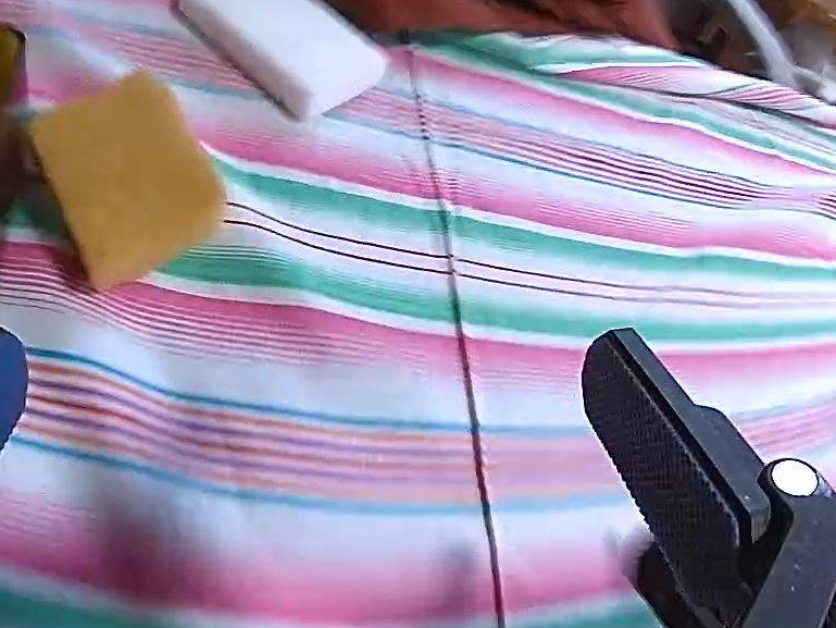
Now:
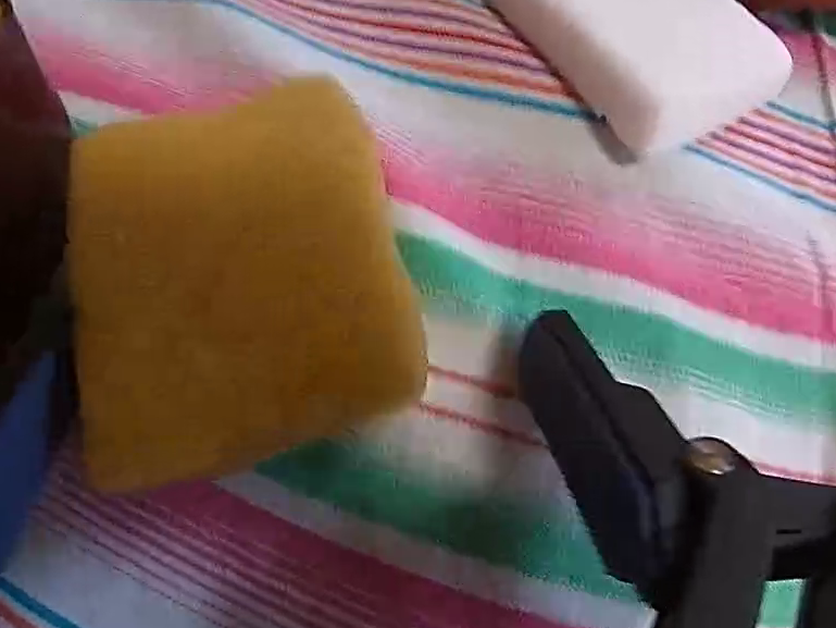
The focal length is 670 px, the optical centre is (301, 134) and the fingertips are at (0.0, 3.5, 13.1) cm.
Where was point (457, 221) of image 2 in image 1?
[218, 149]
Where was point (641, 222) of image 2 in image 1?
[310, 147]
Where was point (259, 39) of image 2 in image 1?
[97, 60]
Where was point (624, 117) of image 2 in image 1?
[292, 99]
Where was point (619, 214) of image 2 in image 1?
[298, 143]
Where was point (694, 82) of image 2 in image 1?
[330, 78]
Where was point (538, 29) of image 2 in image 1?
[242, 57]
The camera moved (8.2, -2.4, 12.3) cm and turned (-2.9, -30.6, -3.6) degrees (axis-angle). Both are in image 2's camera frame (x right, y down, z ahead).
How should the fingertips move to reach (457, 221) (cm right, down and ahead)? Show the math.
Match in image 1: (218, 149)
Lens distortion: small
Without the rotation = (218, 149) rotated by (2.9, 30.6, 3.6) degrees = (593, 121)
Parallax in x = 593 - 457 = 136 px
Pixels from centre = 593 - 301 = 292 px
Depth = (focal length * move right - pixels from centre * move ahead) / parallax = (670 * 8.2 - 292 * 12.3) / 136 = (5494 - 3591.6) / 136 = 1902.4 / 136 = 14.0 cm
Right of the camera = (x - centre x) * depth / focal length = (457 - 301) * 14.0 / 670 = 3.3 cm
Down from the camera = (y - centre y) * depth / focal length = (221 - 134) * 14.0 / 670 = 1.8 cm
Offset = (right, down, depth) - fingertips = (3.3, 1.8, 14.0) - (0.0, 3.5, 13.1) = (3.3, -1.7, 0.9) cm
Between the fingers? maybe
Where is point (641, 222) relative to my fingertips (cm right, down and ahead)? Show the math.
Match in image 1: (310, 147)
Lens distortion: too large to triangulate
Estimated depth: about 13.6 cm
Right of the camera: about 7.7 cm
Down from the camera: about 2.0 cm
Offset = (right, down, depth) - fingertips = (7.7, 2.0, 13.6) - (0.0, 3.5, 13.1) = (7.7, -1.5, 0.5) cm
Between the fingers? no
